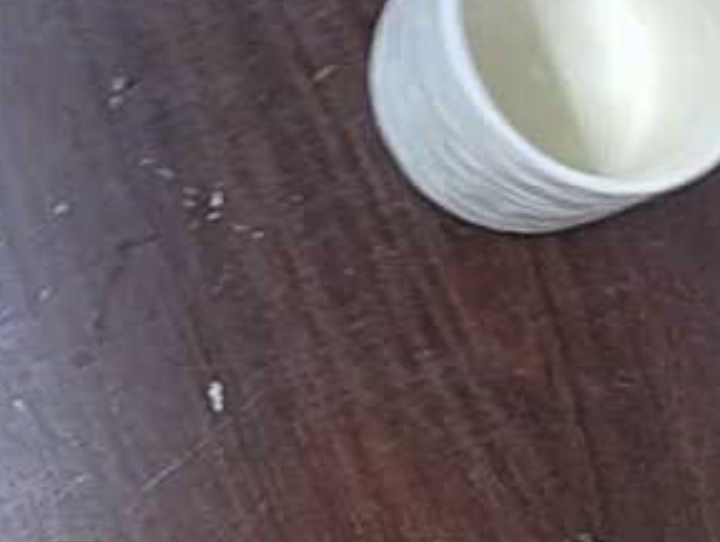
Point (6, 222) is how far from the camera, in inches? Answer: 10.1 in
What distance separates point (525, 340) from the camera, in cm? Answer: 27.8 cm
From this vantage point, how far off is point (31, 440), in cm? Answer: 25.8 cm
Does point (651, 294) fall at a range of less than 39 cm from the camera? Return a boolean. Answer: true
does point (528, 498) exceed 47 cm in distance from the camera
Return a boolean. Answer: false
